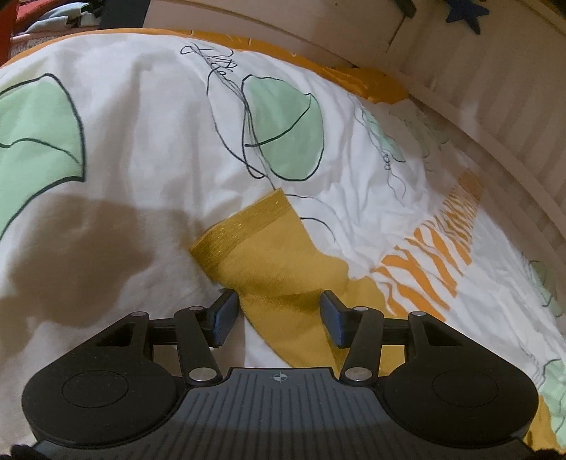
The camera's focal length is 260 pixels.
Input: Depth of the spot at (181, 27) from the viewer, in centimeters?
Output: It's 31.0 cm away.
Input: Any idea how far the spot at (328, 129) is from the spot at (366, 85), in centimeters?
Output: Roughly 50.5 cm in a straight line.
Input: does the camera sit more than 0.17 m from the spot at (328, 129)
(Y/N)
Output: Y
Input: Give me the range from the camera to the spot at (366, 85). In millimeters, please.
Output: The spot at (366, 85) sits about 635 mm away.
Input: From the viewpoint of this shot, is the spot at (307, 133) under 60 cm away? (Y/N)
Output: Y
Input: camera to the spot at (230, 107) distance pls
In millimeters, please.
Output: That's 173 mm.
